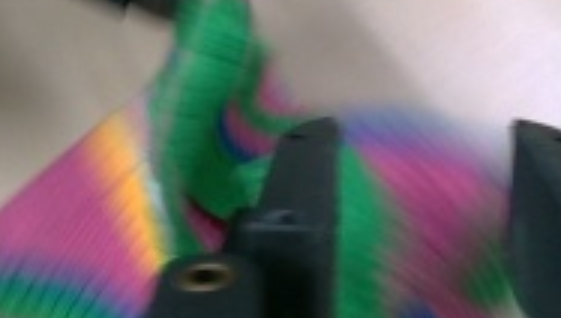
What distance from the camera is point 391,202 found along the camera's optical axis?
0.19 m

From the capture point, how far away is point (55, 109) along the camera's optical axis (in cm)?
28.0

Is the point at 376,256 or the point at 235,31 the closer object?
the point at 235,31

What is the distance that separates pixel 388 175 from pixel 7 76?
0.623 ft

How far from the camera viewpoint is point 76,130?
0.891 feet

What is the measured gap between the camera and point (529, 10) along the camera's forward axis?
0.22 metres

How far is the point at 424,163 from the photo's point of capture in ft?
0.64

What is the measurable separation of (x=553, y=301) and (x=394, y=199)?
11.0cm

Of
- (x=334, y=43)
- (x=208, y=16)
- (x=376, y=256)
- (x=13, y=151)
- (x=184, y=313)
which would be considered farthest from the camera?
(x=13, y=151)

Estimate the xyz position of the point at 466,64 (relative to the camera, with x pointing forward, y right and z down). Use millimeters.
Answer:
(220, 65, -33)

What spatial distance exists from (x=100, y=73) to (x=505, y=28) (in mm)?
165

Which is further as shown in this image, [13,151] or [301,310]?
[13,151]

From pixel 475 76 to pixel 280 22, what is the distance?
8.2 centimetres

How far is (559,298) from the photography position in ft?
0.25

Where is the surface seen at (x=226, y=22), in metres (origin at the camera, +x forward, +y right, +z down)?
(0.162, -0.013, -0.034)

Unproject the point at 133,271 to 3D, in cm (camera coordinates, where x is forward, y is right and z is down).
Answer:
(22.0, -4.7, 3.6)

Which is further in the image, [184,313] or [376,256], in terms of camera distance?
[376,256]

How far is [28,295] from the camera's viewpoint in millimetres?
232

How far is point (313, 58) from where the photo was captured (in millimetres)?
244

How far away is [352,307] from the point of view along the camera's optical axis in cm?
18.1

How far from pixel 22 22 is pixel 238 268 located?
0.28 metres

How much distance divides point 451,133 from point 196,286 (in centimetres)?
15.7

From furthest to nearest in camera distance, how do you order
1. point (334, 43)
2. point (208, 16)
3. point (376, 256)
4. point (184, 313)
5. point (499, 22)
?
point (334, 43) > point (499, 22) > point (376, 256) > point (208, 16) > point (184, 313)
